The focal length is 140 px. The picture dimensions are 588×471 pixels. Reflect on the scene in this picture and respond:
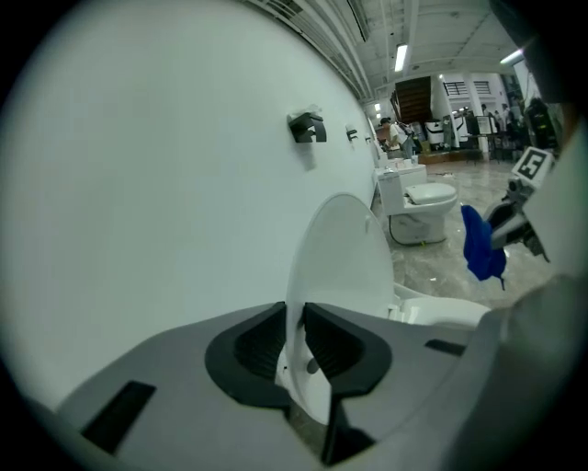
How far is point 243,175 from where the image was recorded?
1.219 ft

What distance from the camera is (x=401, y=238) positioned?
43.48 inches

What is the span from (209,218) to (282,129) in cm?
47.7

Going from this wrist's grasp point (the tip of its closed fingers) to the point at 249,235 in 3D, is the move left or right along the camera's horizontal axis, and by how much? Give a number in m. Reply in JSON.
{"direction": "left", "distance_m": 0.135}

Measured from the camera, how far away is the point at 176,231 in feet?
0.793

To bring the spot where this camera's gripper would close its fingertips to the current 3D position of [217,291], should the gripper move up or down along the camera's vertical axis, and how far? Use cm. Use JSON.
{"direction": "down", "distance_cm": 8.5}

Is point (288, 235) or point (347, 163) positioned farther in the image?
point (347, 163)

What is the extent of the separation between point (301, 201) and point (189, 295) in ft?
1.660

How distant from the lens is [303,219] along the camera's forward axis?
0.583 m

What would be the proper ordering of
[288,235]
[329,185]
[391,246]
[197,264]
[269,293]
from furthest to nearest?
[391,246] > [329,185] > [288,235] > [269,293] > [197,264]

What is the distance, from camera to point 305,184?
60.3 centimetres

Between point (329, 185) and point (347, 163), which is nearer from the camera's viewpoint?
point (329, 185)

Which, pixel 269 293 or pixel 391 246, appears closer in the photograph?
pixel 269 293

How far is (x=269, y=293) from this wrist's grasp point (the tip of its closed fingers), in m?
0.354

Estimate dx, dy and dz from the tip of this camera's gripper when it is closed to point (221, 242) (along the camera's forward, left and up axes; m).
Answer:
(0.211, 0.188, 0.035)

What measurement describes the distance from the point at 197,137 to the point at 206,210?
0.192 metres

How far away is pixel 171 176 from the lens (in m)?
0.229

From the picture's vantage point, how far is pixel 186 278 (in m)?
0.250

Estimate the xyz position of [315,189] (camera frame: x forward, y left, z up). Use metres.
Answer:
(0.670, -0.107, 0.230)

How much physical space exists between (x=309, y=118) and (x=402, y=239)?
125.5 cm

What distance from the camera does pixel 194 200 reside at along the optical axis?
271mm

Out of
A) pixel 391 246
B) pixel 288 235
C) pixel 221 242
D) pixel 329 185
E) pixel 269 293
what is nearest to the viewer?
pixel 221 242

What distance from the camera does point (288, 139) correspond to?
529 mm

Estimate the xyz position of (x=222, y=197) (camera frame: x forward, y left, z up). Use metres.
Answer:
(0.325, 0.182, 0.096)

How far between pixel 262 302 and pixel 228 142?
1.595 feet

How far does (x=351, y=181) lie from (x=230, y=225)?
115.7 centimetres

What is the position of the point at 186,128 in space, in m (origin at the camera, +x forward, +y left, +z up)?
(0.239, 0.265, 0.263)
